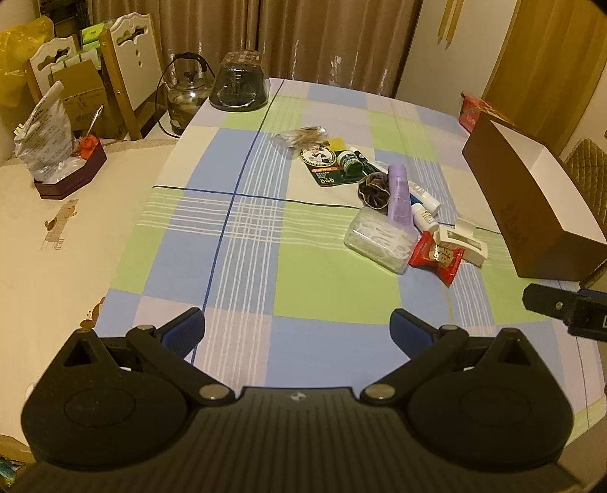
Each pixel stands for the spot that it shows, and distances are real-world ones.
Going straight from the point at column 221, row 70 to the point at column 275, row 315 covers 47 cm.
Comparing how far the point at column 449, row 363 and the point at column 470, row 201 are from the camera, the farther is the point at column 470, row 201.
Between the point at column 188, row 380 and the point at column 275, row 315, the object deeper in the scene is the point at column 275, row 315.
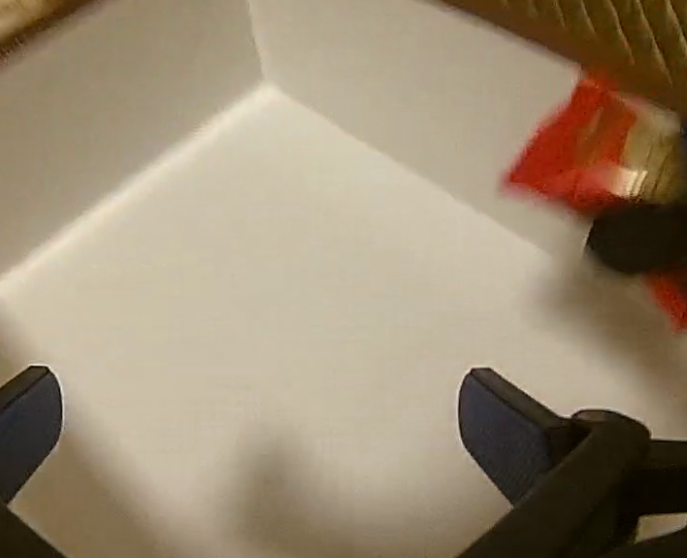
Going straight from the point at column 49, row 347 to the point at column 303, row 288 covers 12 cm.
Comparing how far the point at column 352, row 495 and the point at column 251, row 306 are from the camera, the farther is the point at column 251, row 306.
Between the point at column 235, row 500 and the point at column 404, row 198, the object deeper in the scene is the point at column 404, row 198.
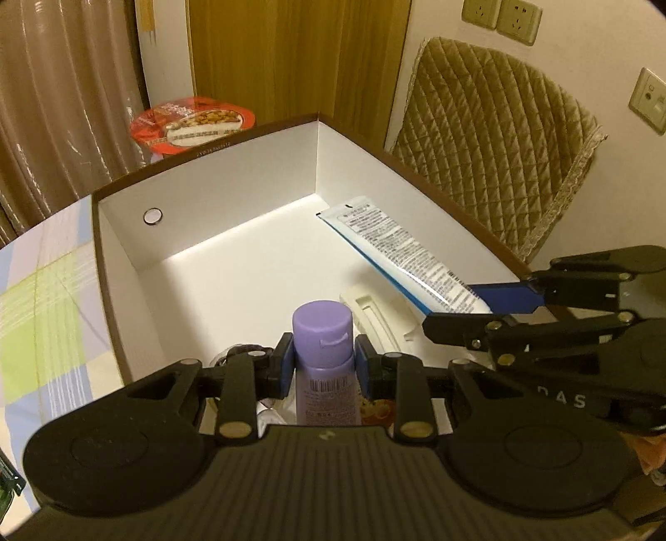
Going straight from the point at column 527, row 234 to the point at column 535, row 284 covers 43 cm.
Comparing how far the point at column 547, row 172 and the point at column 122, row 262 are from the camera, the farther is the point at column 547, row 172.
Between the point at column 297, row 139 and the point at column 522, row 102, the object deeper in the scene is the point at column 522, row 102.
